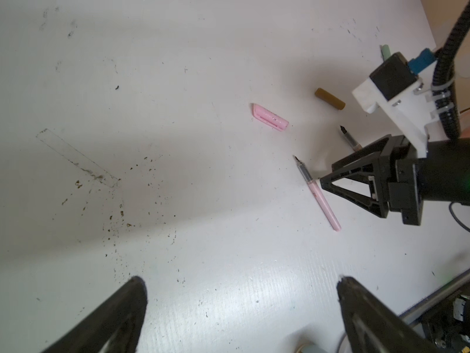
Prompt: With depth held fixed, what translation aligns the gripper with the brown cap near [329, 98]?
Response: 5.9 inches to the right / 1.9 inches up

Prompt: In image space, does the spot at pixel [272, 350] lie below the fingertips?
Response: yes

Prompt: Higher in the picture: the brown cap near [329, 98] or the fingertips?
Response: the brown cap near [329, 98]

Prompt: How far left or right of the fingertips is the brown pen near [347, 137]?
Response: 7.2 inches to the right

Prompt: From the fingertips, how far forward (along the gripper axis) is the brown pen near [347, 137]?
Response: 10.4 inches

